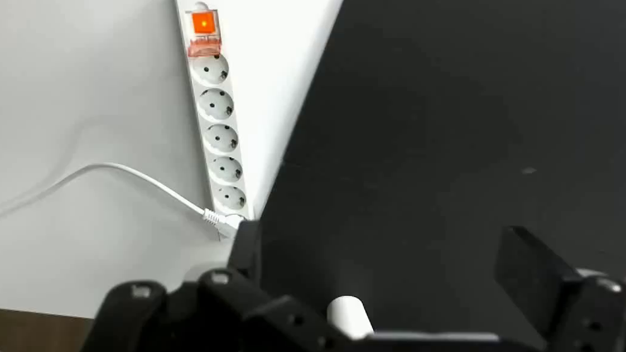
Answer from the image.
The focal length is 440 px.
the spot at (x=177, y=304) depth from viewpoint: 11.5cm
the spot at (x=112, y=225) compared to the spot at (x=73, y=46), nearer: The spot at (x=73, y=46)
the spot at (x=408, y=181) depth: 62.2cm
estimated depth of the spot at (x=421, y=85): 54.9cm
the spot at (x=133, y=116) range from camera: 53.5cm
